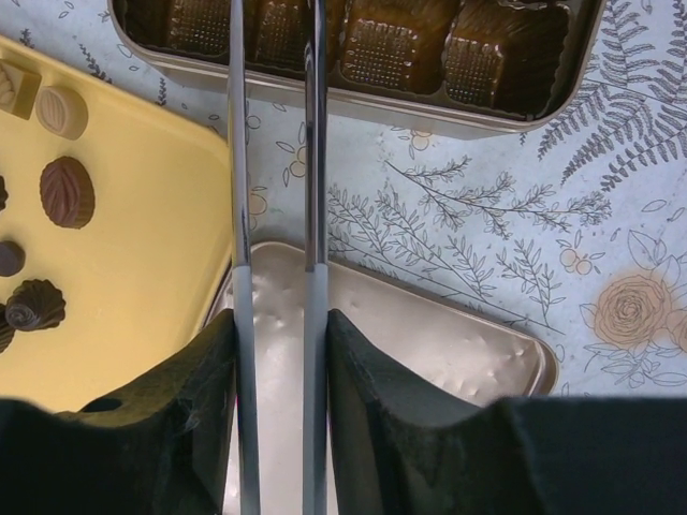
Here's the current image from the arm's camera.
Would the yellow tray near column 135, row 267 have to shift to the right or to the left to be centred horizontally in the shot? -> right
Would the fingertips go beyond being level with the yellow tray near column 135, row 267 if the gripper moved 10 centimeters the way it points? (Y/N) -> Y
